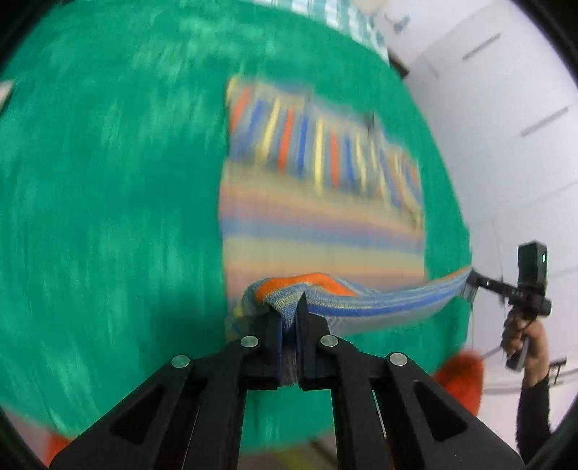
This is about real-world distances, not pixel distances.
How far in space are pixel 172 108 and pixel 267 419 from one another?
0.344 metres

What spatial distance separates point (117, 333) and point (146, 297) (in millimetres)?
43

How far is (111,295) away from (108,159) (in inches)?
5.05

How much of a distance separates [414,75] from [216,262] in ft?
6.730

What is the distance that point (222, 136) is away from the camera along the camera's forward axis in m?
0.219

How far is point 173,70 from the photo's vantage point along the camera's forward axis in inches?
8.18

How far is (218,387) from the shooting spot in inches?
2.00

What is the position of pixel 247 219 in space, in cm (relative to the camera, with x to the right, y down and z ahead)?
(-3.6, -2.0, 20.7)

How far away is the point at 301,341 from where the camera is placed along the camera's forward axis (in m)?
0.075

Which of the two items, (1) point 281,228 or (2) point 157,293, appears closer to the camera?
(2) point 157,293

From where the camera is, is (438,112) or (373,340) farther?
(438,112)

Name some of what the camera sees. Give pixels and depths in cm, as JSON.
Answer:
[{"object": "striped knit garment", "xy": [322, 217], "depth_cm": 24.9}, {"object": "green cloth-covered table", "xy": [108, 217], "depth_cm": 14.9}]

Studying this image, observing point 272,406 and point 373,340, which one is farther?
point 373,340

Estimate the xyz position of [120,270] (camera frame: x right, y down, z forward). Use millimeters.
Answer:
(-135, 24, 145)

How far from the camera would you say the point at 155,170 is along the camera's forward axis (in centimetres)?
17.8

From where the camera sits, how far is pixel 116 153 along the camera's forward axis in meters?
0.161

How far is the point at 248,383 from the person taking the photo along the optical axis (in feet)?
0.201

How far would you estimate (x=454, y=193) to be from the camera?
0.500 metres
